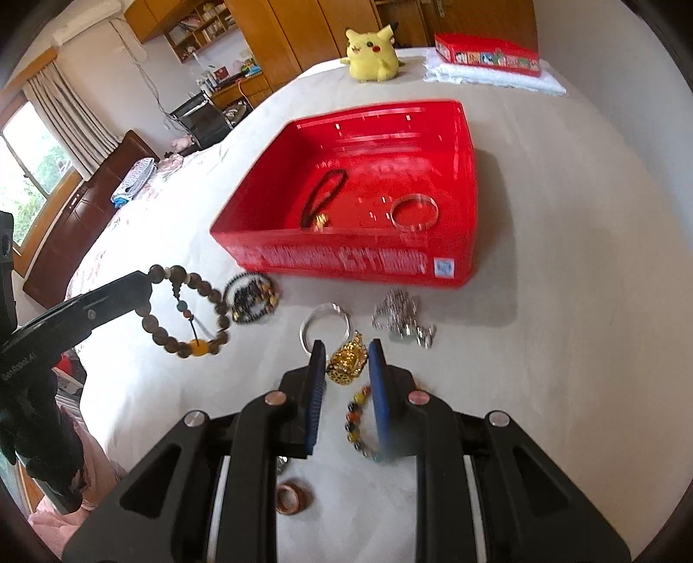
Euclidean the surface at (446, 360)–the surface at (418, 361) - 0.021 metres
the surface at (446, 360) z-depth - 0.183 metres
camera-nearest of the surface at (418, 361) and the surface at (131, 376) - the surface at (418, 361)
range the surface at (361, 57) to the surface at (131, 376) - 0.777 metres
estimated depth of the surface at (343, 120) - 0.324 metres
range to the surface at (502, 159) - 0.270 metres
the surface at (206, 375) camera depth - 0.239 metres
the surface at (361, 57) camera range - 0.459 metres
